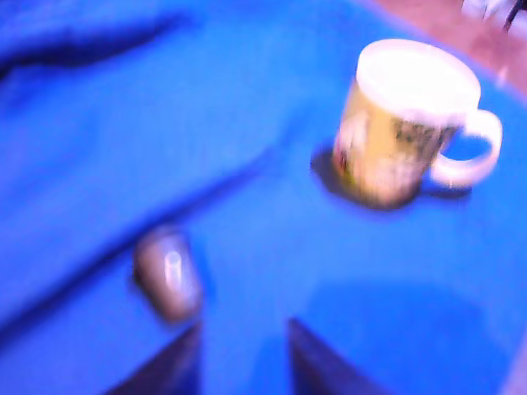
How wide is the mug at [381, 115], so I know how far to open the claw, in millimeters? Use a full sentence.
Side to side, the width of the mug at [381, 115] is about 105 millimeters.
Report the point-to-point distance between the mug at [381, 115] and the cloth at [27, 184]. In millimeters, please. Use a full sentence.
The cloth at [27, 184] lies at a distance from the mug at [381, 115] of about 231 millimeters.
